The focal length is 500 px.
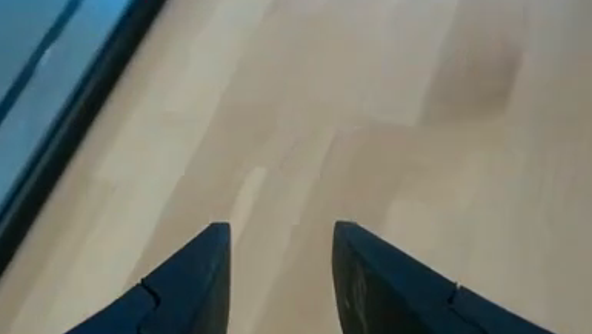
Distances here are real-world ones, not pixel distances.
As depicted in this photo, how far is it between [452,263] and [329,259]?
67 millimetres

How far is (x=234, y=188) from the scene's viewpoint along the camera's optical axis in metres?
0.33

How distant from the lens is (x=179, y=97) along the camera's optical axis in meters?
0.38

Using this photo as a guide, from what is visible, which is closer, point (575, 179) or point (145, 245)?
point (575, 179)

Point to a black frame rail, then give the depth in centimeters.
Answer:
(83, 111), 38.1 centimeters

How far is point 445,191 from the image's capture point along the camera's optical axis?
303 millimetres

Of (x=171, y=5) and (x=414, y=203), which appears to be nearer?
(x=414, y=203)

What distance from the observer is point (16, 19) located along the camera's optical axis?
1.94 metres

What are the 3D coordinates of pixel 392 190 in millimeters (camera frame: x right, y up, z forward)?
(57, -14, 310)

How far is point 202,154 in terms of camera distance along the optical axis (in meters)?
0.35

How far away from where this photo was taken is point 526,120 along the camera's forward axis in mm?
313

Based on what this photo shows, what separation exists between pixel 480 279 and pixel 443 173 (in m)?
0.07

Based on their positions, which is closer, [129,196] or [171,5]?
[129,196]

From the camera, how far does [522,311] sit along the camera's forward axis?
0.868 ft

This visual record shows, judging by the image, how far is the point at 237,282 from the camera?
0.30 m

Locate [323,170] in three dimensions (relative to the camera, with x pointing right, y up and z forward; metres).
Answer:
(0.017, -0.002, 0.326)

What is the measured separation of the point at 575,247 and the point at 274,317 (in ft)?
0.54

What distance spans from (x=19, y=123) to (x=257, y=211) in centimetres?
164.3
